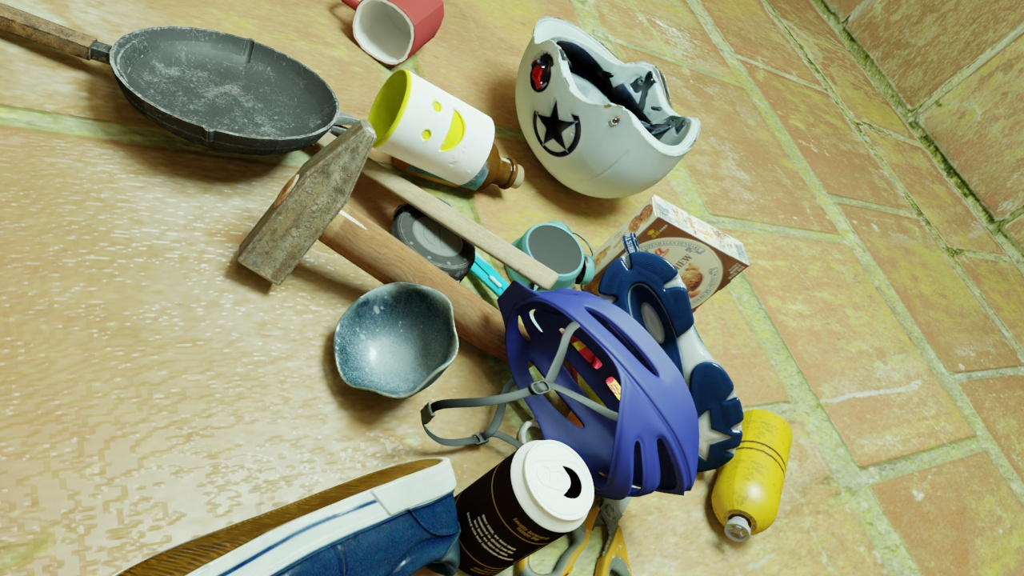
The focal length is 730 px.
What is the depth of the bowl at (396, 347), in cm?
64.2
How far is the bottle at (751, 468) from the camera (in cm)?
81.5
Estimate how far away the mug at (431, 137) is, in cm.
74.9
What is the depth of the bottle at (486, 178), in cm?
85.7
